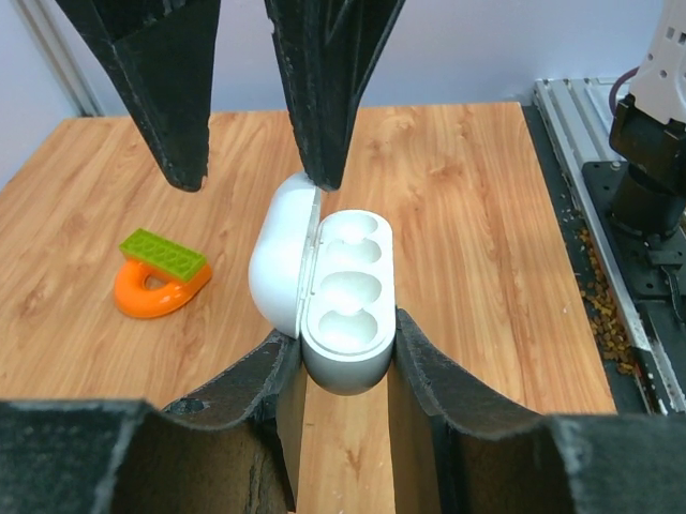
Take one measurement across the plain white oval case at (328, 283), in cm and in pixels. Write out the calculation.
Actual size ≈ 3.6 cm
Edges: (250, 283), (393, 283)
Size in the image = 393 - 250 = 143 px
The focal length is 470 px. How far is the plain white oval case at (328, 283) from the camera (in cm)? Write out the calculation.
Distance from the camera = focal length · actual size / size in the image = 470 · 3.6 / 143 = 11.8 cm
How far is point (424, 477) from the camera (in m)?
0.069
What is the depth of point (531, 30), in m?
0.645
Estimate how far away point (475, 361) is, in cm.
39.8
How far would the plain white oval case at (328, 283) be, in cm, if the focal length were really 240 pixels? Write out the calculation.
Distance from the camera = focal length · actual size / size in the image = 240 · 3.6 / 143 = 6.0 cm
